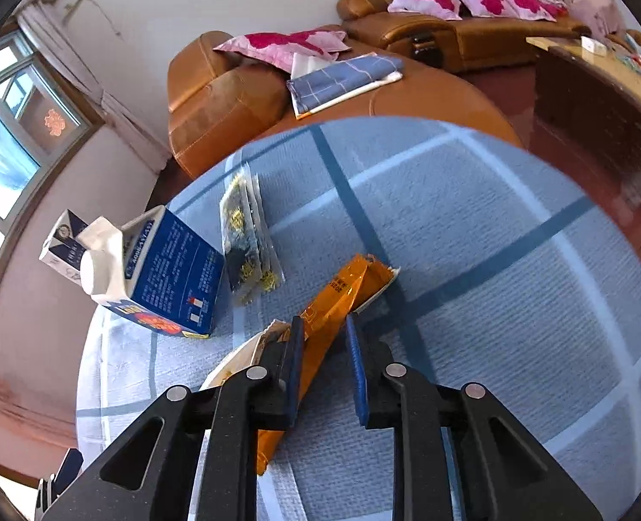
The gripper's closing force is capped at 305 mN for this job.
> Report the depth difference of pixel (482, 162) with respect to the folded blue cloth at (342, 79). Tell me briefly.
Around -570 millimetres, I think.
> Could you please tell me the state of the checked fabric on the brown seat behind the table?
It is folded.
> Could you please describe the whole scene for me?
A dark two-fingered gripper reaches over a table with a blue checked covering, where several packages are lying. Behind the table are brown leather-like seats with pink and white cushions, and there is a window on the left.
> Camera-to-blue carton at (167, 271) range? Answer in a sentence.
Its depth is about 155 millimetres.
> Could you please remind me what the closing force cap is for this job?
The closing force is capped at 305 mN.
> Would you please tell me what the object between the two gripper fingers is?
It is a long orange wrapper or packet.
